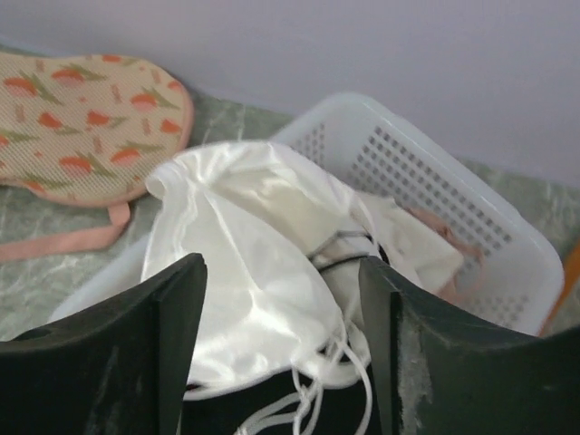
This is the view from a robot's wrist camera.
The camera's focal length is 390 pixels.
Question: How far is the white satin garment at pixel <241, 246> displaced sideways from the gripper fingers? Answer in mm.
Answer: left: 32 mm

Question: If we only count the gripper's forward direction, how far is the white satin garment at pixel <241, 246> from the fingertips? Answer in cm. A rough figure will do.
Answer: 7 cm

